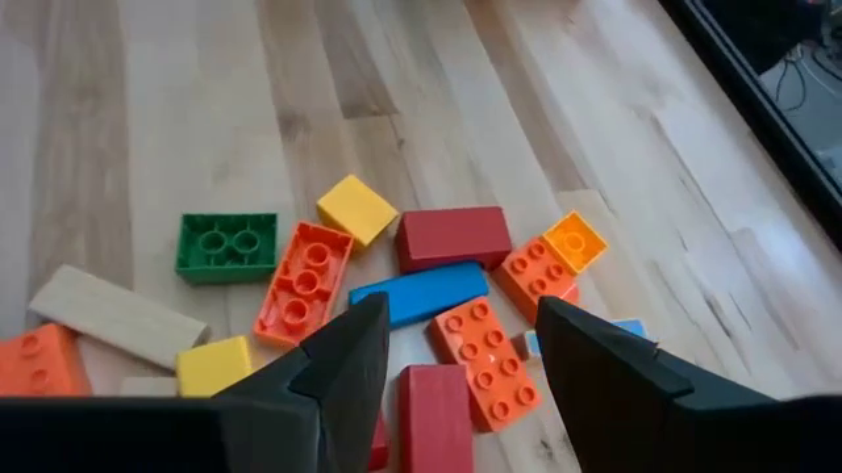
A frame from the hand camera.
For the yellow block @ <355, 210>, the width is 1.5 inches.
The width across the red block @ <445, 237> works out to 1.2 inches.
From the image, the width of the green block @ <226, 242> is estimated at 1.8 inches.
The true length of the red block @ <445, 237>, not its pixel size, is 2.5 inches.
